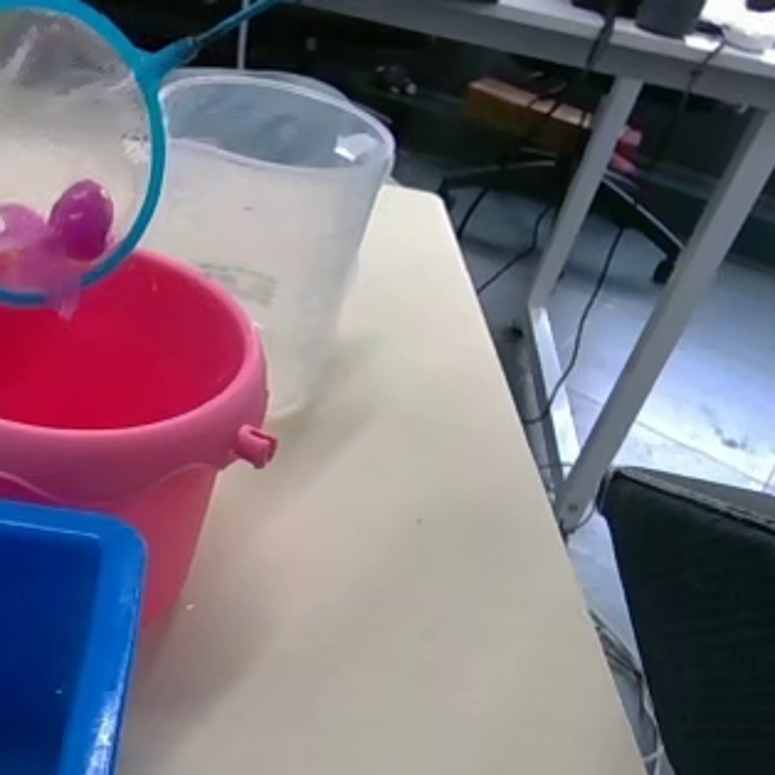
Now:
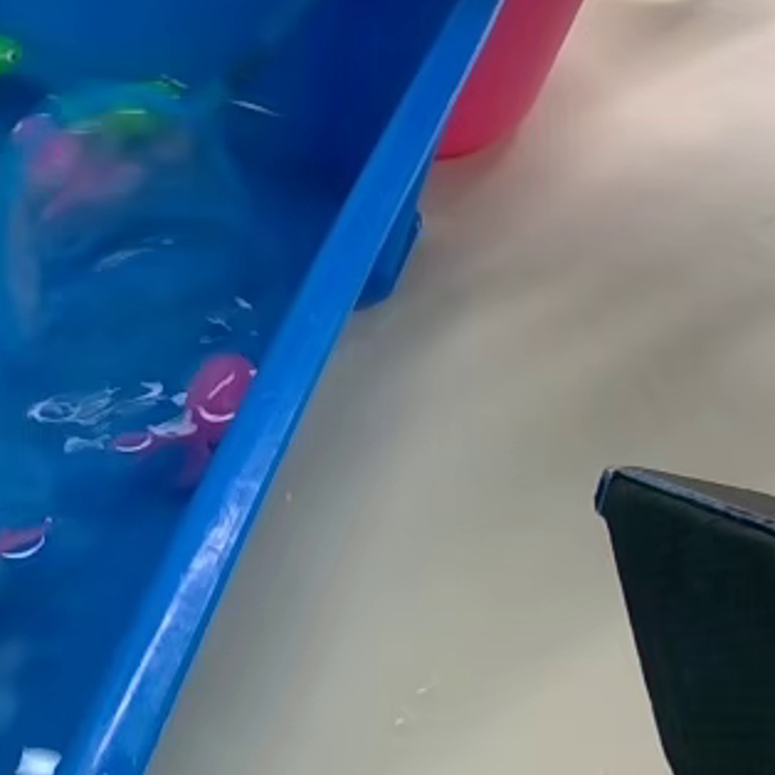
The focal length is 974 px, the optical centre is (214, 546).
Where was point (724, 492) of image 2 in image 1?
on the gripper
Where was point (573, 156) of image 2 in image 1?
[236, 598]
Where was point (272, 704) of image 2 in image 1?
out of view
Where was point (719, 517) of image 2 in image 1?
on the gripper
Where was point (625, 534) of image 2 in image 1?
on the gripper
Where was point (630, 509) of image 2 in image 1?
on the gripper
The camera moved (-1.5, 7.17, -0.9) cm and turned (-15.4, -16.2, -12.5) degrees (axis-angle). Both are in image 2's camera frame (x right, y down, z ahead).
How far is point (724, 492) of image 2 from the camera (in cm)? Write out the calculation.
In image 1: it moves with the camera, so can't triangulate
Depth ≈ 8.6 cm
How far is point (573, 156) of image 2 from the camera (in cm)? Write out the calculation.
In image 1: (236, 598)
Lens distortion: small
Corrected for the turn = (236, 598) rotated by (15.4, 16.2, 12.5) degrees = (541, 365)
Parallax in y = 365 - 156 = 209 px
Pixels from centre = 365 - 546 = -181 px
Depth = (focal length × move down - pixels from centre × move ahead) / parallax = (974 × 7.17 - (-181) × (-0.9)) / 209 = (6983.58 - 162.9) / 209 = 6820.68 / 209 = 32.6 cm
